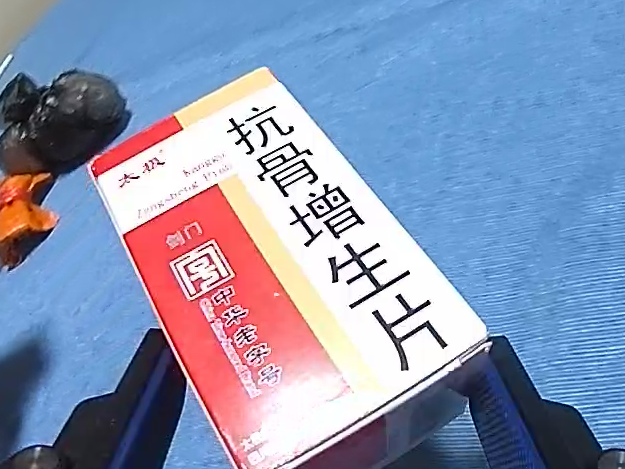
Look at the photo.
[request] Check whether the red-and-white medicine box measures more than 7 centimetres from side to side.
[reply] No.
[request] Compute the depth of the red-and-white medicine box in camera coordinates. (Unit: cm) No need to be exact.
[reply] 11 centimetres, roughly.
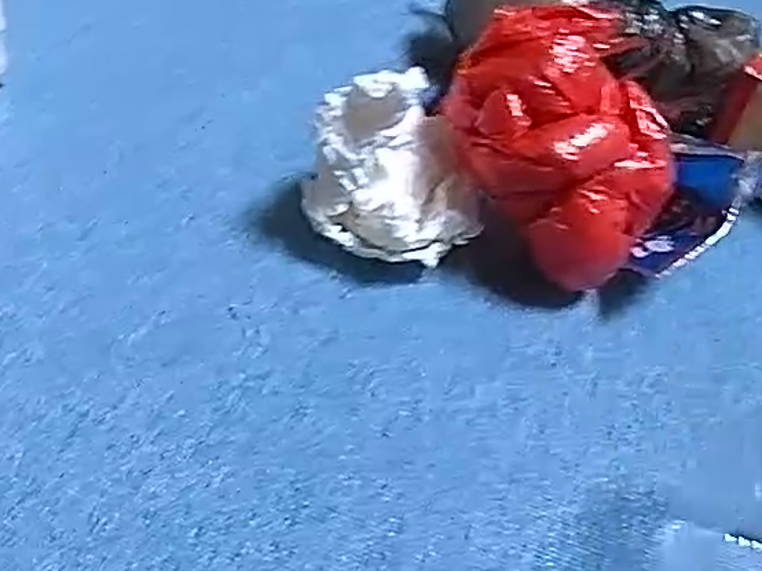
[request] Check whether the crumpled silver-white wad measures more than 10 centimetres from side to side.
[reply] No.
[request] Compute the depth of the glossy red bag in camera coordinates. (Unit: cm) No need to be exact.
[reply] 22 centimetres, roughly.
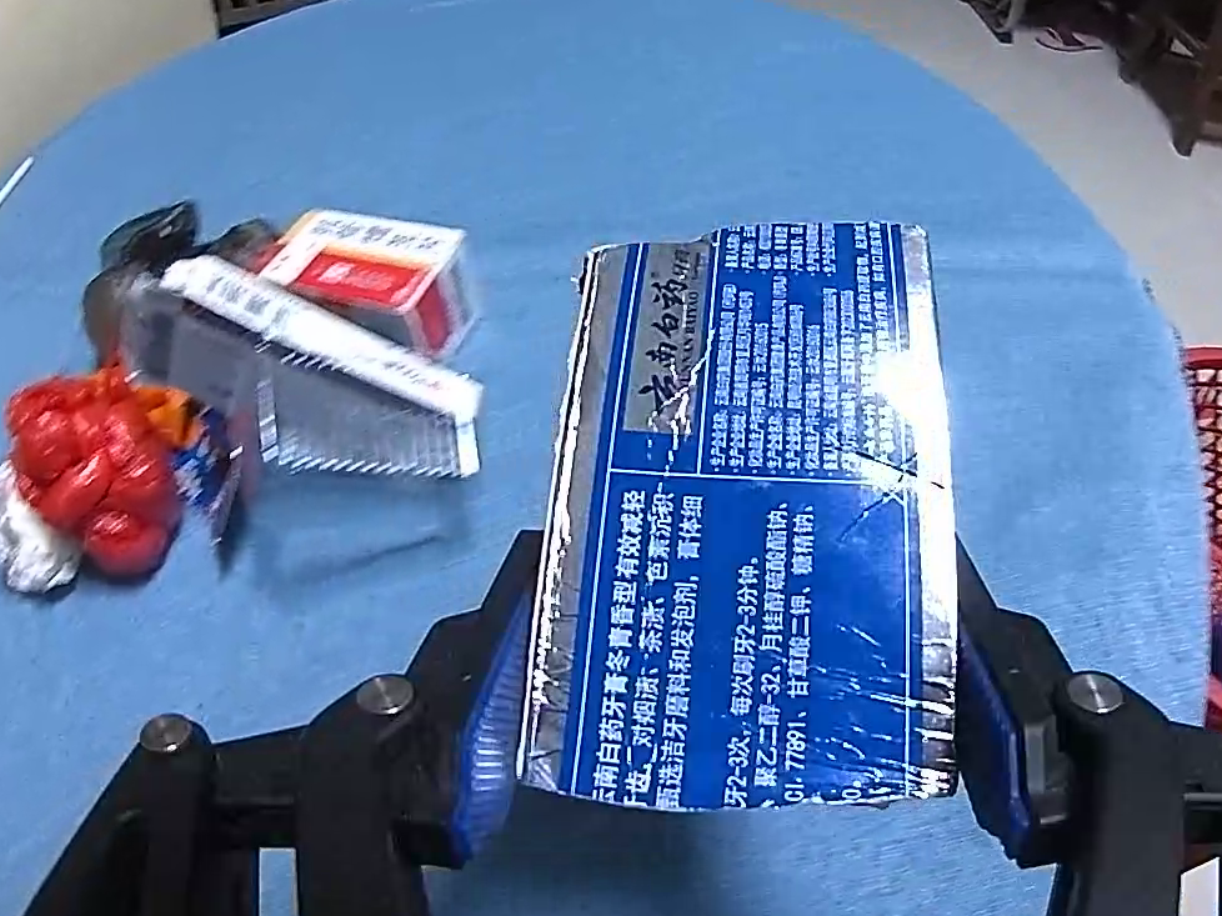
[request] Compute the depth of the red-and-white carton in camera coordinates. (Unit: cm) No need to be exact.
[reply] 28 centimetres, roughly.
